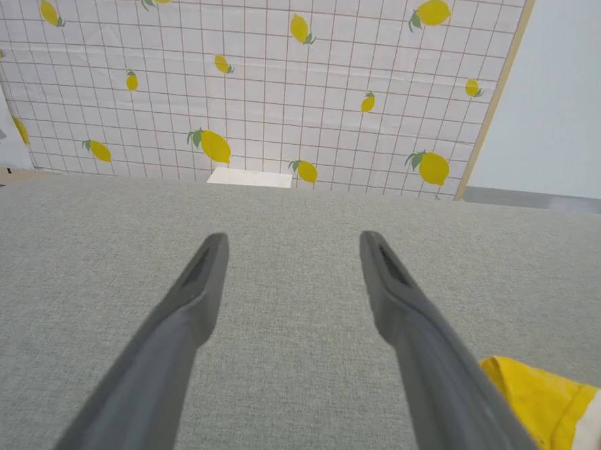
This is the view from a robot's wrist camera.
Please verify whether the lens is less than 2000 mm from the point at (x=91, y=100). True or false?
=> true
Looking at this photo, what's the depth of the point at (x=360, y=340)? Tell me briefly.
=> Close to 221 mm.
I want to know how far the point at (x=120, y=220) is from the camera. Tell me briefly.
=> The point at (x=120, y=220) sits about 317 mm away.
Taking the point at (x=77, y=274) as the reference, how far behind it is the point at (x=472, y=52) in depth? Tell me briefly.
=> My estimate is 488 mm.
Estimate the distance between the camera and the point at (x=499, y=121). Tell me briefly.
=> I'd say 963 mm.
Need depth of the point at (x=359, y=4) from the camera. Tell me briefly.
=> Somewhere near 694 mm.
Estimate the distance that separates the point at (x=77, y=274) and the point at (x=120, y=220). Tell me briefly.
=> Estimated: 80 mm.
